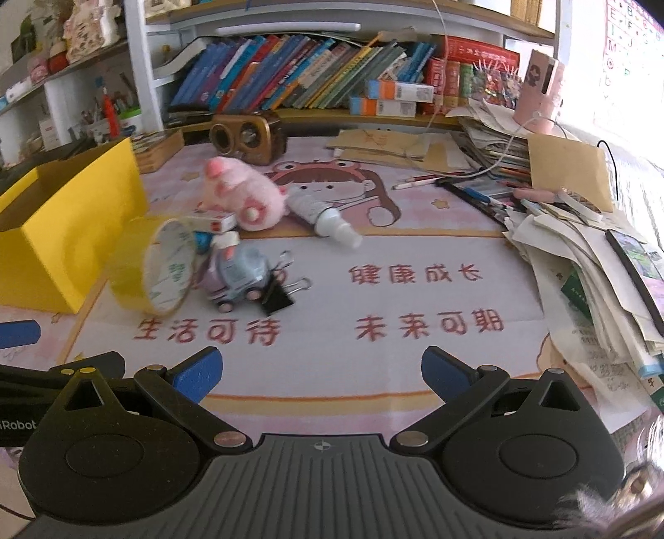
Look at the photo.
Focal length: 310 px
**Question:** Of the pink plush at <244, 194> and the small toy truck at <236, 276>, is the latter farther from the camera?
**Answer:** No.

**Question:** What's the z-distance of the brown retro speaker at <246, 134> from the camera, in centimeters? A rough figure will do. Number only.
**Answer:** 45

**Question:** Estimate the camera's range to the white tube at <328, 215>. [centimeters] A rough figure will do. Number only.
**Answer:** 32

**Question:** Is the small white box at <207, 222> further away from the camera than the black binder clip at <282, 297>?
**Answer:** Yes.

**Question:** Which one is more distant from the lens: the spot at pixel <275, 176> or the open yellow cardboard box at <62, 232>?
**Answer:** spot at pixel <275, 176>

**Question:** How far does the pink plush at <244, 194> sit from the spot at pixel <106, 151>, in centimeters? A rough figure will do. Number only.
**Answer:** 24

